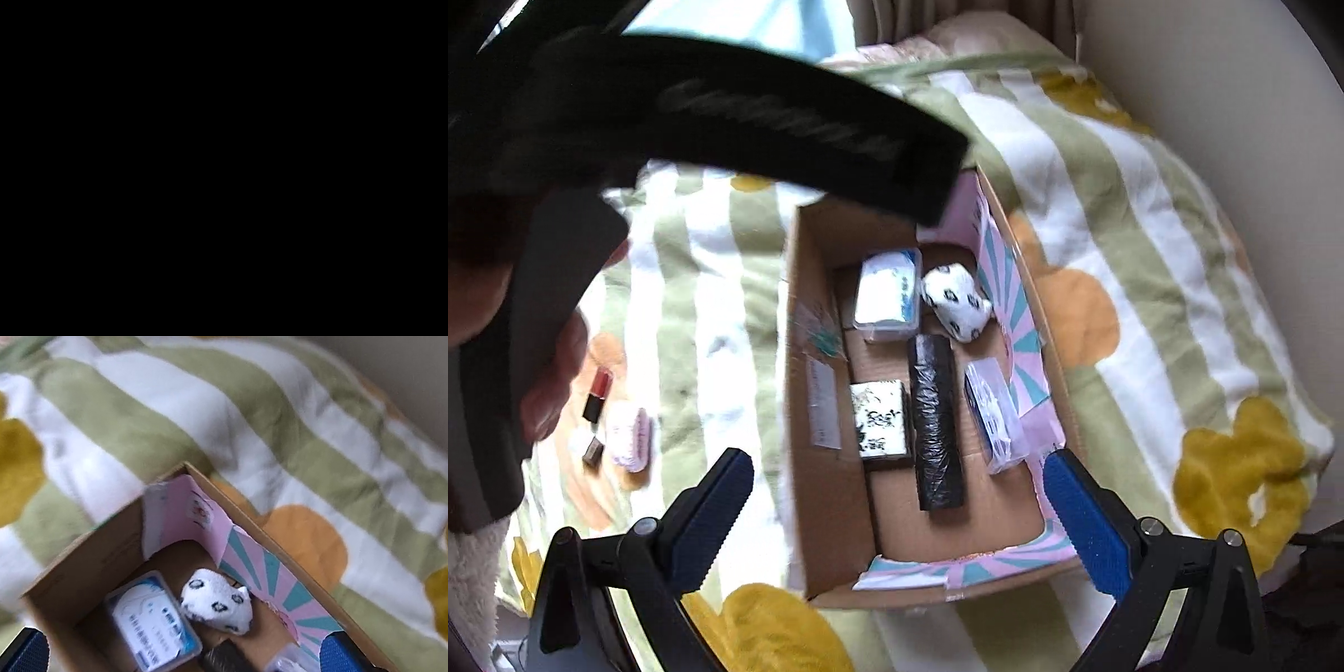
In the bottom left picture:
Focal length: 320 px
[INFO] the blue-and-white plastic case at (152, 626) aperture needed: 5.6 cm
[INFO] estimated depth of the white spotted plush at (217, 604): 27.6 cm
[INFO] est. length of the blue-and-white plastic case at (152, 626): 8.8 cm
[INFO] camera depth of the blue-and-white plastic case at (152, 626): 27.5 cm
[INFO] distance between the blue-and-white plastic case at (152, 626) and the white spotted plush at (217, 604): 5.9 cm
